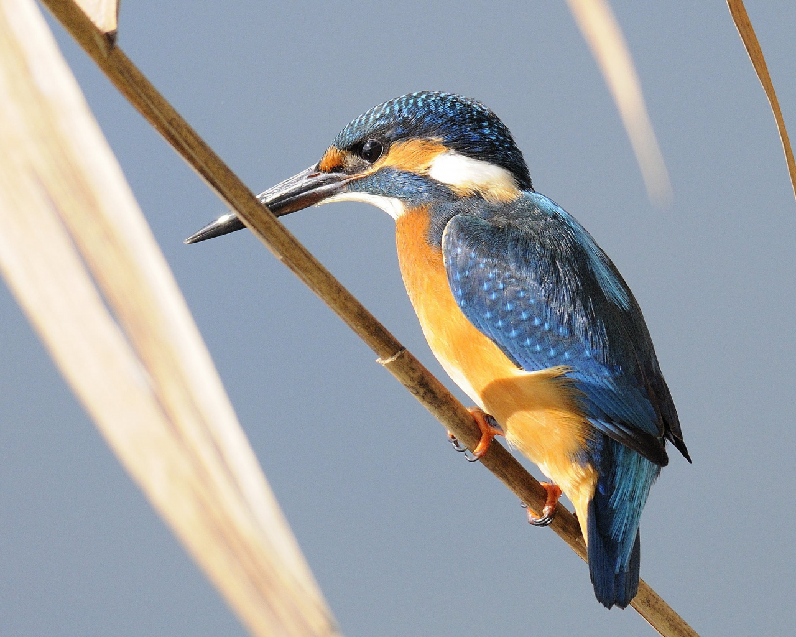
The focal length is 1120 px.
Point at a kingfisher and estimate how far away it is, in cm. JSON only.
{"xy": [512, 310], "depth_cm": 24.4}
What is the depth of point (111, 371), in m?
0.17
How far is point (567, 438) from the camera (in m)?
0.25
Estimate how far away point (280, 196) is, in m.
0.26
